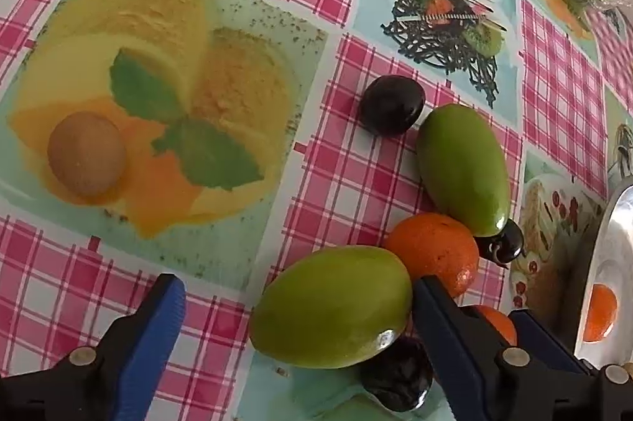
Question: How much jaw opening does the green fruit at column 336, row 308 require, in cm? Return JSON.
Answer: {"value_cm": 4.9}

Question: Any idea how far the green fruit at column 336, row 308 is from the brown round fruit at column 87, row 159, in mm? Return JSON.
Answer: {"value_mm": 85}

